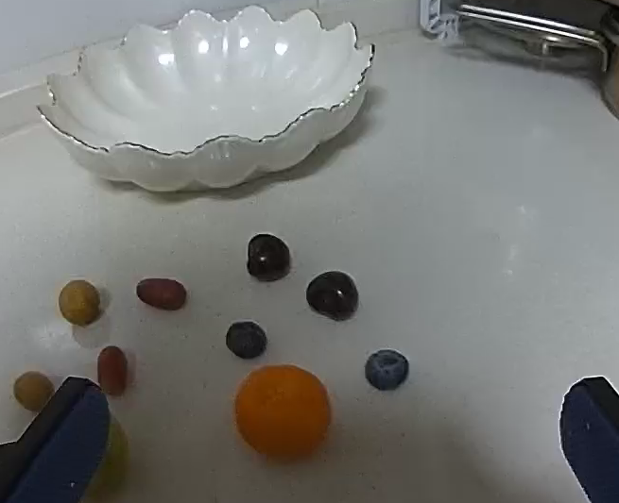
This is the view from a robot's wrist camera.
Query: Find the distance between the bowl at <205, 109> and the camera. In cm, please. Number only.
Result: 53.2
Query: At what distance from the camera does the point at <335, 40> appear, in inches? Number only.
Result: 20.2
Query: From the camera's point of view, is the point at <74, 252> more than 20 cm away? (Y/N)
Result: Y
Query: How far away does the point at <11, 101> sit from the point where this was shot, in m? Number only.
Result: 0.532
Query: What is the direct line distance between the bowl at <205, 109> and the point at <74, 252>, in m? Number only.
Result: 0.205
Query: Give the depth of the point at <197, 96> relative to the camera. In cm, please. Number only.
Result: 55.1
